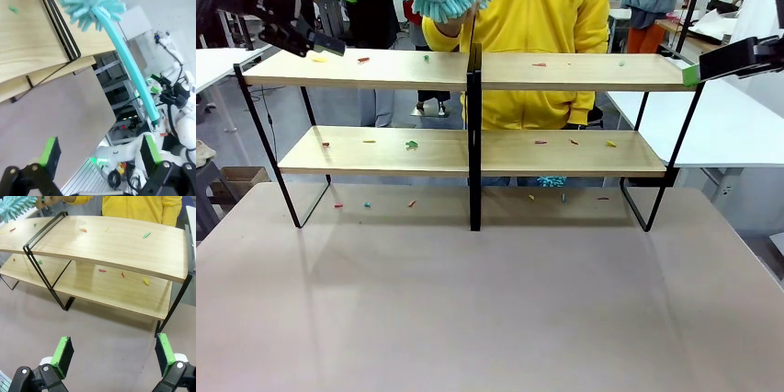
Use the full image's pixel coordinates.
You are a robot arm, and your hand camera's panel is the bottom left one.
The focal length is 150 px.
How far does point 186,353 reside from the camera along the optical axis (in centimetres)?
46.9

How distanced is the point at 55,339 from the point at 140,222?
0.54 meters

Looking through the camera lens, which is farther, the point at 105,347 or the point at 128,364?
the point at 105,347

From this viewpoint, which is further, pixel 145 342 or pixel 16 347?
pixel 16 347

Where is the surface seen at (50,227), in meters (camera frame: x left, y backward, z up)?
(0.154, -0.426, 0.211)

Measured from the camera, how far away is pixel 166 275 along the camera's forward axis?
0.897 ft

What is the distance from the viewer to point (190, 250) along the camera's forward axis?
0.943 feet

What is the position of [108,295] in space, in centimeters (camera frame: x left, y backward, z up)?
(-3.3, -47.5, -0.6)

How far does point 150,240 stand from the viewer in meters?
0.33

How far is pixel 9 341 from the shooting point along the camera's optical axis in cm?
60.2

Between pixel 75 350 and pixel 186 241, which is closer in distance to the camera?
pixel 186 241

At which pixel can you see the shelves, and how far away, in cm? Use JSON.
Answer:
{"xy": [114, 241], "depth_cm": 34.6}

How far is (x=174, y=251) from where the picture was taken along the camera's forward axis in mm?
305

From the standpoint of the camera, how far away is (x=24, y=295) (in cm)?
74.8

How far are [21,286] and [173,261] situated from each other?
796 mm

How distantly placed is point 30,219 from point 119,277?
0.45 m

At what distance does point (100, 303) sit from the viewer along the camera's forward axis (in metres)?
0.47

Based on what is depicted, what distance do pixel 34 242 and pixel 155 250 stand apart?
13.07 inches
